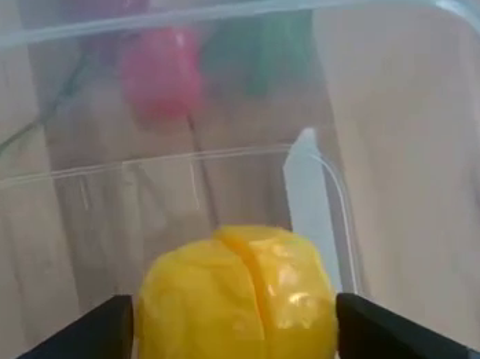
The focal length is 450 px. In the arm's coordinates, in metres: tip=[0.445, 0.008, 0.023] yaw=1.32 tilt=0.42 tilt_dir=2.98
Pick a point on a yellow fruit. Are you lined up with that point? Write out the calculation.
Yellow fruit: at (237, 348)
Spot straight below the gripper: (240, 312)
Gap right in the image ~ -0.001 m
Gap up in the image ~ -0.005 m
Image right, in the arm's axes = (cos(yaw), sin(yaw)) = (cos(1.32), sin(1.32)) = (0.248, 0.969)
Image up, in the arm's axes = (-sin(yaw), cos(yaw)) = (-0.969, 0.248)
Move = gap right * image right + gap up * image up = -0.001 * (0.248, 0.969) + (-0.005) * (-0.969, 0.248) = (0.005, -0.002) m
New position = tip + move = (0.445, 0.008) + (0.005, -0.002) = (0.450, 0.006) m
Length of the move = sqrt(0.005**2 + (-0.002)**2) = 0.005 m
Lined up (within 0.02 m)? 0.005 < 0.02, so yes
